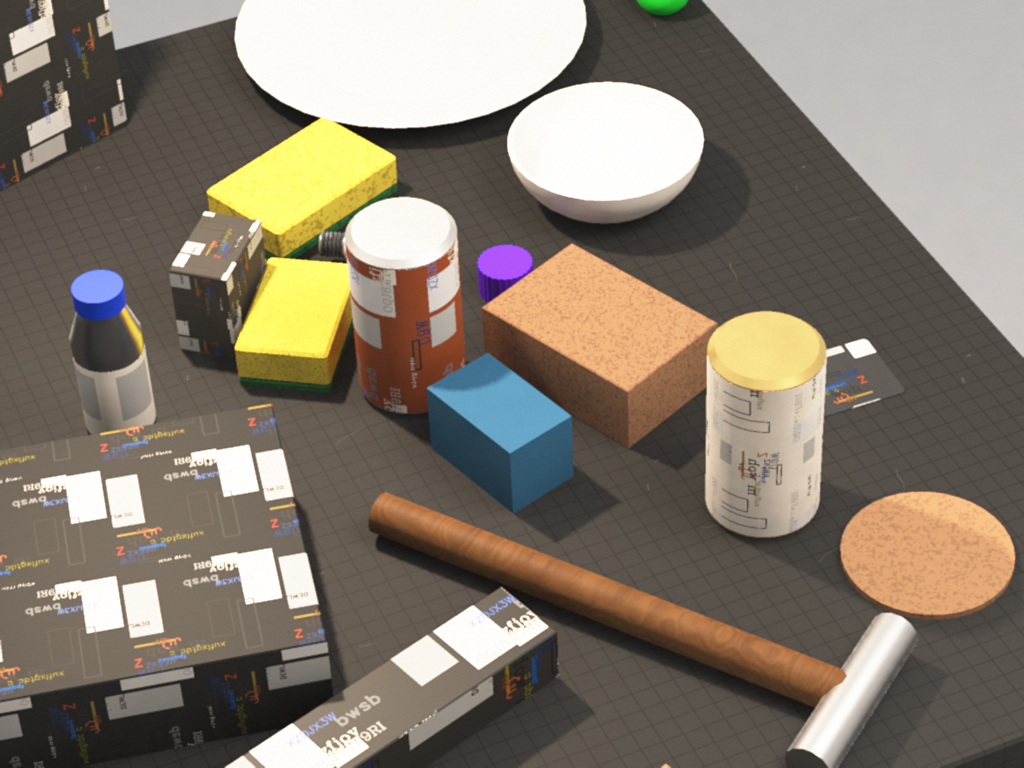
[INFO] camera-nearest of the coaster located at [927, 555] and the bowl located at [605, 151]: coaster
[INFO] distance from camera to the box located at [600, 343] (metres): 1.66
[INFO] the point at [445, 737] depth from viewpoint (metres): 1.47
[INFO] viewer distance to the point at [574, 669] (metres): 1.52
